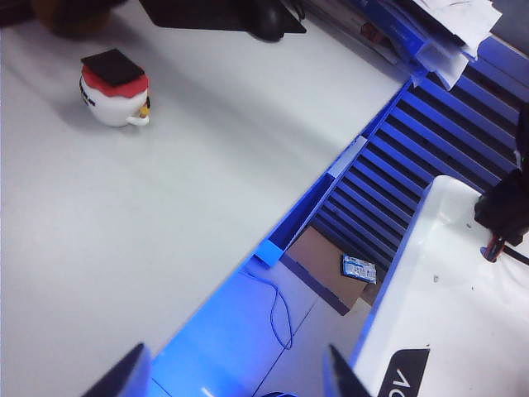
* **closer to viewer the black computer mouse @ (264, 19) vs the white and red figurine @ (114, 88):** the white and red figurine
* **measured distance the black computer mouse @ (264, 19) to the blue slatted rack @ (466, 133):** 65.9 centimetres
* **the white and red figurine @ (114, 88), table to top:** 5.5 centimetres
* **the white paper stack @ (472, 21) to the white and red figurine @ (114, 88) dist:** 52.1 centimetres
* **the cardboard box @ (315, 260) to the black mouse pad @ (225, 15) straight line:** 88.8 centimetres
